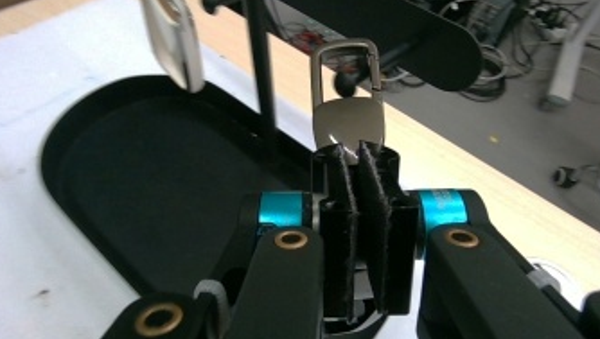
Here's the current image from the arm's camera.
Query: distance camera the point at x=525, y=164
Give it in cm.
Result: 114.9
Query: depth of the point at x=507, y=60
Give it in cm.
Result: 144.5
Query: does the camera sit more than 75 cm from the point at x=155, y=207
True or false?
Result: False.
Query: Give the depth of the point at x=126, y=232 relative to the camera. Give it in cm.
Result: 28.7
